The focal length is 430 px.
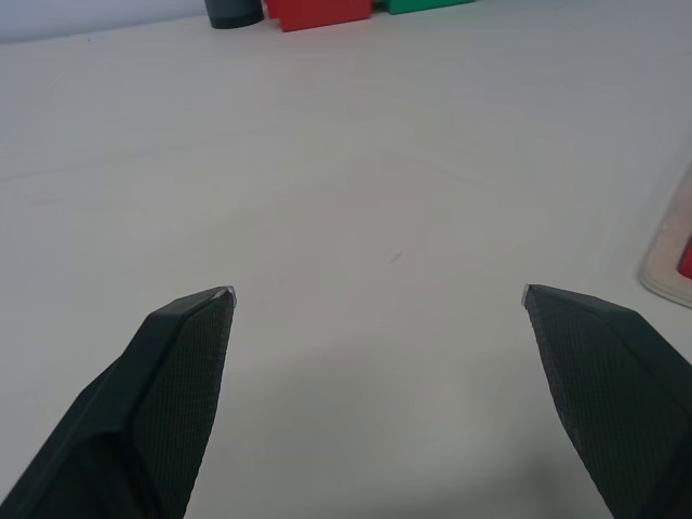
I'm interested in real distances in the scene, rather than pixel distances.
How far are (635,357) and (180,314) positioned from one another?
0.075 metres

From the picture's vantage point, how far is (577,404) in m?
0.081

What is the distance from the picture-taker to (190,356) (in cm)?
7.5

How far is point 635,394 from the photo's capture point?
67 millimetres

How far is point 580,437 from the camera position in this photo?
80 mm

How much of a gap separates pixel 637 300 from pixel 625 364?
11.7cm

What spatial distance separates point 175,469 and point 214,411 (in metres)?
0.019

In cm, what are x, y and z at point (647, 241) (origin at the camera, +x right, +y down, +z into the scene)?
(13.2, -0.8, 18.8)

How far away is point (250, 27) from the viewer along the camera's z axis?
0.542 meters

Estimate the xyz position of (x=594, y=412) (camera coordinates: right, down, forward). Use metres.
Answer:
(0.044, 0.027, 0.076)

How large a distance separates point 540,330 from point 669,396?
0.036m

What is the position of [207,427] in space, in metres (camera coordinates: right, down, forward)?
(-0.027, 0.032, 0.081)

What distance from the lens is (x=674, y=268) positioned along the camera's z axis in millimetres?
174

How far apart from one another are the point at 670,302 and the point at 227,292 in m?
0.164

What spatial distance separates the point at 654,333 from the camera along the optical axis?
6.9cm

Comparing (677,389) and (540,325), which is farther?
(540,325)

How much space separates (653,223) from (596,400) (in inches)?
6.29

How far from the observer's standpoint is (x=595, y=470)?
7.5 centimetres

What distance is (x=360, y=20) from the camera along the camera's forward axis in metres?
0.513
